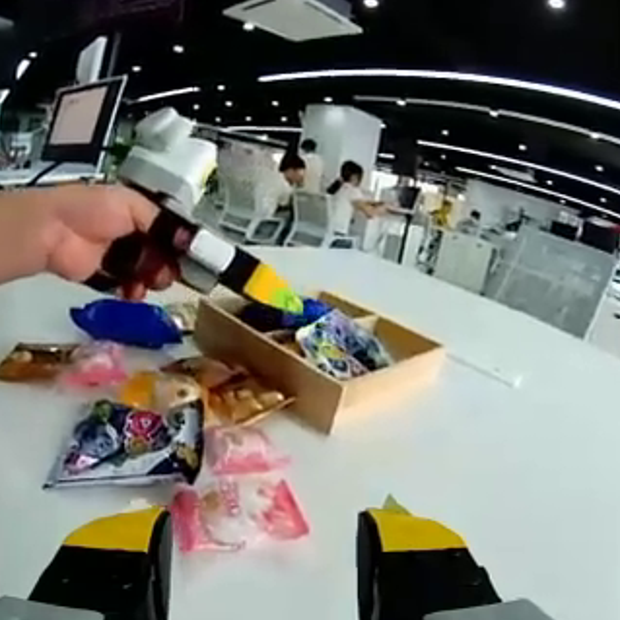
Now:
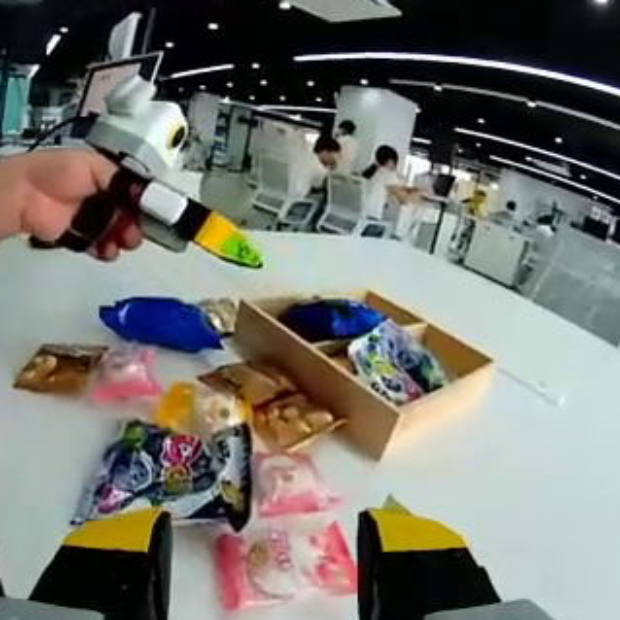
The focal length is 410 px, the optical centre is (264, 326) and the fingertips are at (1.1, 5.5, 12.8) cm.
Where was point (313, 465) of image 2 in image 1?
[264, 436]
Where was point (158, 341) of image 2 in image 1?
[124, 338]
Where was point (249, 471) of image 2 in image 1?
[202, 436]
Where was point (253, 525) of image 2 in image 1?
[205, 479]
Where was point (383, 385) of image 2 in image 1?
[330, 366]
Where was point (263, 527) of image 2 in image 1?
[214, 481]
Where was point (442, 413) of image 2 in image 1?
[388, 390]
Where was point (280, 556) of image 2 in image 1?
[230, 504]
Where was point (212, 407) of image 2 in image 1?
[171, 389]
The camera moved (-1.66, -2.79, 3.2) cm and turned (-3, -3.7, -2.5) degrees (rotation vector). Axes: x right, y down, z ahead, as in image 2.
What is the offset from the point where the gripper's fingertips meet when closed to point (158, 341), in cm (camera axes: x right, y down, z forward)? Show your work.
Match in image 1: (124, 338)
Lens distortion: small
Without the rotation = (124, 338) rotated by (3, 3.7, 2.5) degrees = (153, 311)
Shift in y = 311 - 341 = -30 px
Pixels from centre = 311 - 326 = -15 px
Depth = (focal length × move down - pixels from centre × move ahead) / shift = (410 × (-2.79) - (-15) × 3.2) / (-30) = (-1143.9 - (-48)) / (-30) = -1095.9 / (-30) = 36.5 cm
Right of the camera ≈ -9.7 cm
Down from the camera ≈ 1.4 cm
From the fingertips = (right, down, depth) - fingertips = (-9.7, 1.4, 36.5) - (1.1, 5.5, 12.8) = (-10.8, -4.1, 23.7) cm
Would closing now pinch that exact spot? no
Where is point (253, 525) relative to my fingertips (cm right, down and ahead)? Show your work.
Match in image 1: (205, 479)
Lens distortion: too large to triangulate
Estimated depth ≈ 19.3 cm
Right of the camera ≈ -0.6 cm
Down from the camera ≈ 10.3 cm
From the fingertips = (right, down, depth) - fingertips = (-0.6, 10.3, 19.3) - (1.1, 5.5, 12.8) = (-1.7, 4.8, 6.5) cm
Would closing now pinch that exact spot? no
